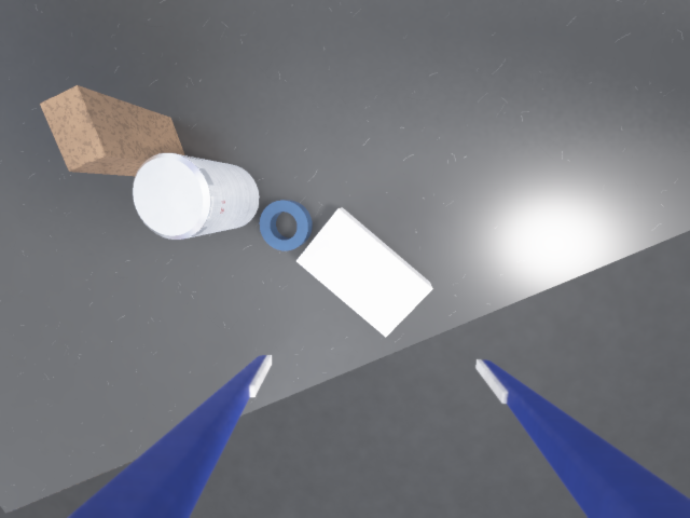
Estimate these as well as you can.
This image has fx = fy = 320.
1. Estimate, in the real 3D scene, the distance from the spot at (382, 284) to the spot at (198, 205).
Approximately 19.4 centimetres.
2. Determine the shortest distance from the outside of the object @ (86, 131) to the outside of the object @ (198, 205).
Approximately 2.4 centimetres.
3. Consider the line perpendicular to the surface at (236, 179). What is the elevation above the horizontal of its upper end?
Approximately 0°.
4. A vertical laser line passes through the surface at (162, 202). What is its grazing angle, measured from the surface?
Approximately 90°.
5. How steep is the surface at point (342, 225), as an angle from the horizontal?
Approximately 0°.
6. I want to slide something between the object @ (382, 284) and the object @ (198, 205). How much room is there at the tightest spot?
Approximately 7.4 centimetres.
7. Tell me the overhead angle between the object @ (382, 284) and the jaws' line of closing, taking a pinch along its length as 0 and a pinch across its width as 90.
Approximately 39°.
